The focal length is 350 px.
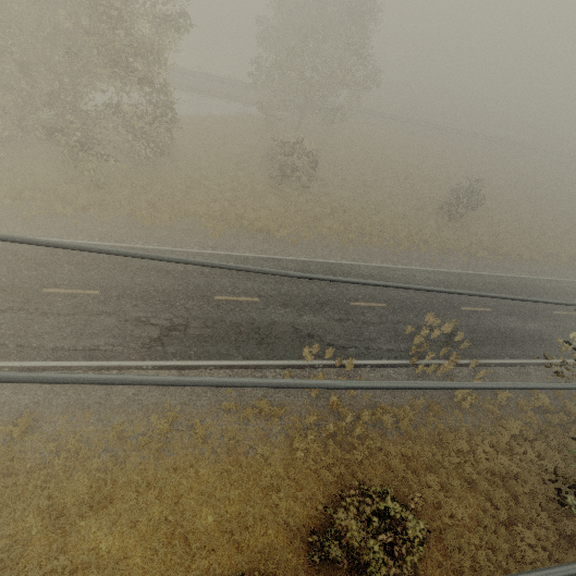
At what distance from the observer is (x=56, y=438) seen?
11.7 meters

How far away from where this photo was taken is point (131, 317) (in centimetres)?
1531

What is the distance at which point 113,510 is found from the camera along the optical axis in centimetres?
1084

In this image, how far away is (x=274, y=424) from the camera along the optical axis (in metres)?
13.8

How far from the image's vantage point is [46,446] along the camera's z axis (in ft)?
37.5

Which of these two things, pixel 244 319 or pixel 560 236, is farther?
pixel 560 236

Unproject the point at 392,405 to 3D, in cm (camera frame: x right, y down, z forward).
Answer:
(467, 523, 1572)

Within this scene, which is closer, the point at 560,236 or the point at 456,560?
the point at 456,560

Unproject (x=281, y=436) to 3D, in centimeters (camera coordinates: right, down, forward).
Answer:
(-26, 569, 1354)

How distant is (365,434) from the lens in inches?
569

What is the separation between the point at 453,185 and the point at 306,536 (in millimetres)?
34048

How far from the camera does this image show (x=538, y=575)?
2.55 m

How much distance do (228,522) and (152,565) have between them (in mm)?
2358

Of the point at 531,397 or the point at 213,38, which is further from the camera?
the point at 213,38

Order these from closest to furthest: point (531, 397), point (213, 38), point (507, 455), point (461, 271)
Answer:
1. point (507, 455)
2. point (531, 397)
3. point (461, 271)
4. point (213, 38)

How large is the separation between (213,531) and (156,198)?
18.1m

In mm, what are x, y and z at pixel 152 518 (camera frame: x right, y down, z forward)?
(-4220, 7194, 10972)

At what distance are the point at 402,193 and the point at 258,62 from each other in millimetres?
17775

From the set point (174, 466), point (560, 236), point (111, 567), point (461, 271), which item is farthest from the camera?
point (560, 236)

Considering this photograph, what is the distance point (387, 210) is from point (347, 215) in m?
4.64
